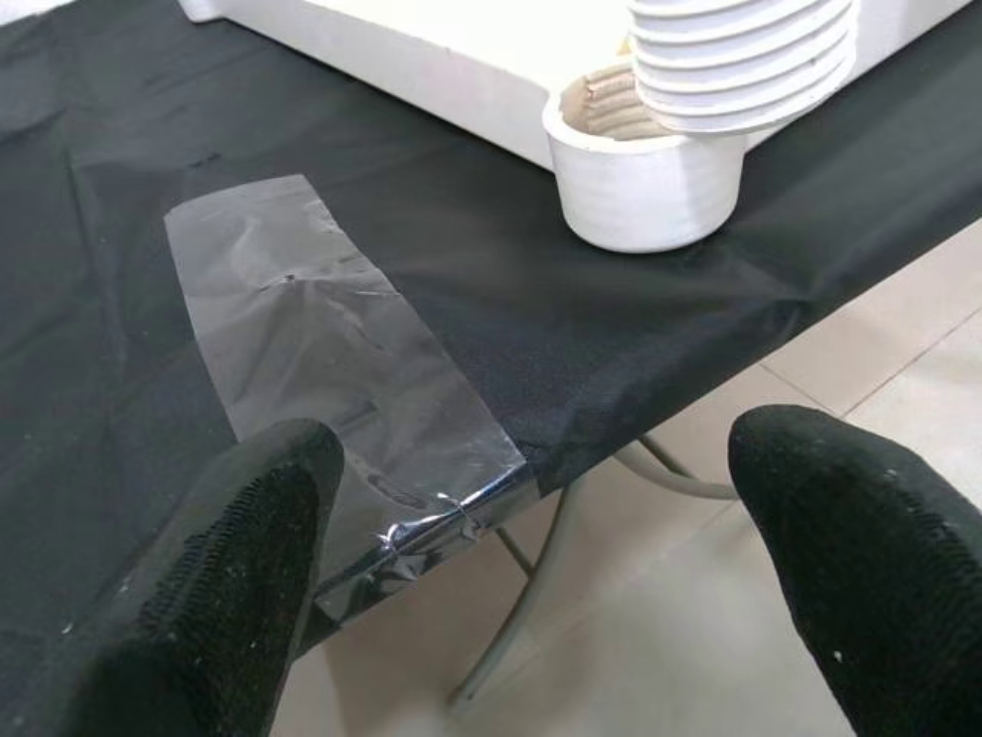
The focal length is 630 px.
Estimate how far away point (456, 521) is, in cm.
13.6
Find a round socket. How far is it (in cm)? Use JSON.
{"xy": [645, 175], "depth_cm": 17.0}
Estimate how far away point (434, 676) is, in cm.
77.0
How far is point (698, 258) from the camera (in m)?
0.18
